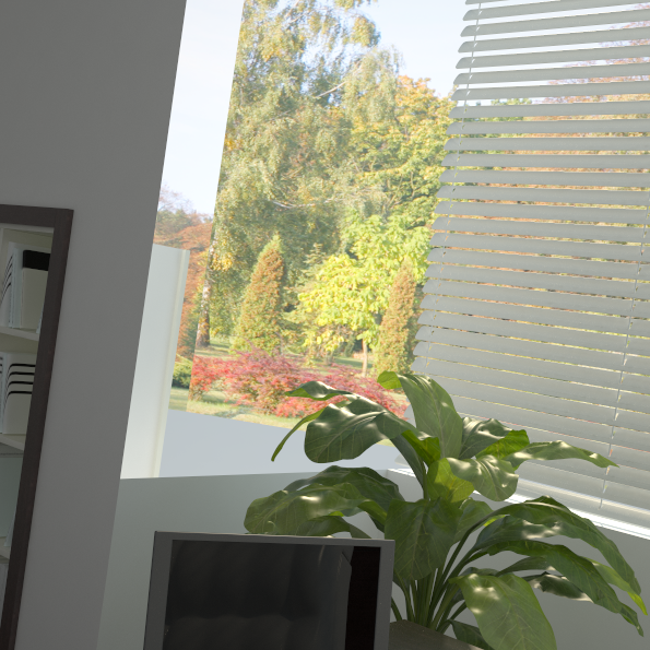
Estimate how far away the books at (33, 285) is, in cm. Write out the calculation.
Opposite edges: (36, 250), (26, 329)
Actual size ≈ 26.3 cm
Apparent size = √((36 - 26)² + (329 - 250)²) = 80 px
Focal length ≈ 970 px
Distance from the camera = focal length × actual size / apparent size = 970 × 26.3 / 80 = 318.9 cm
